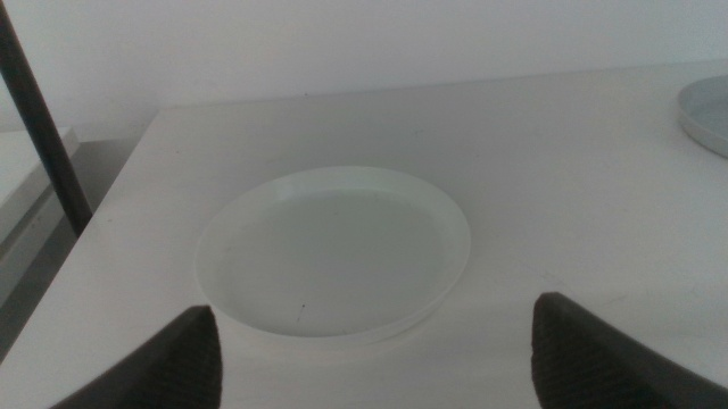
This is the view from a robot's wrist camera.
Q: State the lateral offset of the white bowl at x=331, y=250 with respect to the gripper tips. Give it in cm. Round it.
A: left: 3
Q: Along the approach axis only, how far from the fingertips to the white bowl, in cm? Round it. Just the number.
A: 23
